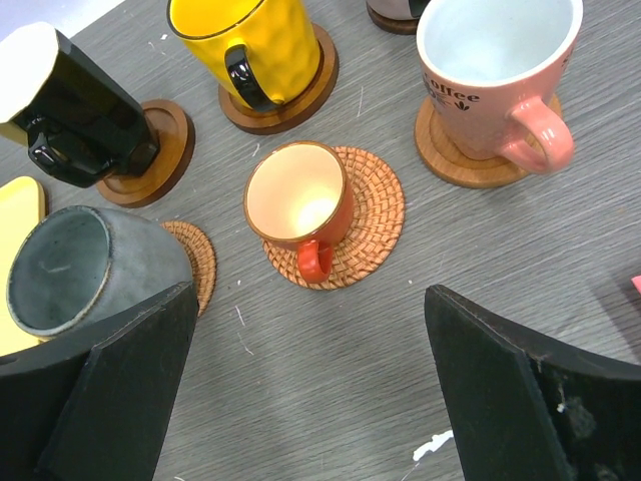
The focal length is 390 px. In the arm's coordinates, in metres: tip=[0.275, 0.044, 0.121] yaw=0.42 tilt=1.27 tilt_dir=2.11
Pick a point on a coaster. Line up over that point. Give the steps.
Coaster: at (368, 245)
Spot straight below the gripper: (377, 333)
Offset right in the image ≈ -0.001 m
Offset up in the image ≈ 0.056 m
Image right, in the arm's axes = (cos(yaw), sin(yaw)) = (cos(0.42), sin(0.42)) = (0.913, 0.408)
Image up, in the arm's axes = (-sin(yaw), cos(yaw)) = (-0.408, 0.913)
Move = offset right × image right + offset up × image up = -0.001 × (0.913, 0.408) + 0.056 × (-0.408, 0.913) = (-0.024, 0.051) m
New position = tip + move = (0.275, 0.044) + (-0.024, 0.051) = (0.251, 0.095) m
Length of the move = √((-0.024)² + 0.051²) = 0.056 m
Already lined up (within 0.02 m)? 0.056 ≥ 0.02, so no
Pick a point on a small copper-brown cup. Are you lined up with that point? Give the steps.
Small copper-brown cup: at (298, 195)
Spot straight below the gripper: (377, 333)
Offset right in the image ≈ -0.027 m
Offset up in the image ≈ 0.071 m
Image right, in the arm's axes = (cos(yaw), sin(yaw)) = (cos(0.42), sin(0.42)) = (0.913, 0.408)
Image up, in the arm's axes = (-sin(yaw), cos(yaw)) = (-0.408, 0.913)
Move = offset right × image right + offset up × image up = -0.027 × (0.913, 0.408) + 0.071 × (-0.408, 0.913) = (-0.054, 0.054) m
New position = tip + move = (0.275, 0.044) + (-0.054, 0.054) = (0.221, 0.098) m
Length of the move = √((-0.054)² + 0.054²) = 0.076 m
Lined up (within 0.02 m)? 0.076 ≥ 0.02, so no
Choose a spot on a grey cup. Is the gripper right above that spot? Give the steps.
Grey cup: at (90, 263)
Spot straight below the gripper: (377, 333)
Offset right in the image ≈ -0.177 m
Offset up in the image ≈ 0.047 m
Image right, in the arm's axes = (cos(yaw), sin(yaw)) = (cos(0.42), sin(0.42)) = (0.913, 0.408)
Image up, in the arm's axes = (-sin(yaw), cos(yaw)) = (-0.408, 0.913)
Move = offset right × image right + offset up × image up = -0.177 × (0.913, 0.408) + 0.047 × (-0.408, 0.913) = (-0.181, -0.029) m
New position = tip + move = (0.275, 0.044) + (-0.181, -0.029) = (0.094, 0.015) m
Length of the move = √((-0.181)² + (-0.029)²) = 0.183 m
Lined up (within 0.02 m)? 0.183 ≥ 0.02, so no
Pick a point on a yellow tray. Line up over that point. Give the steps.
Yellow tray: at (23, 194)
Spot straight below the gripper: (377, 333)
Offset right in the image ≈ -0.370 m
Offset up in the image ≈ 0.165 m
Image right, in the arm's axes = (cos(yaw), sin(yaw)) = (cos(0.42), sin(0.42)) = (0.913, 0.408)
Image up, in the arm's axes = (-sin(yaw), cos(yaw)) = (-0.408, 0.913)
Move = offset right × image right + offset up × image up = -0.370 × (0.913, 0.408) + 0.165 × (-0.408, 0.913) = (-0.405, 0.000) m
New position = tip + move = (0.275, 0.044) + (-0.405, 0.000) = (-0.130, 0.044) m
Length of the move = √((-0.405)² + 0.000²) = 0.405 m
Already lined up (within 0.02 m)? 0.405 ≥ 0.02, so no
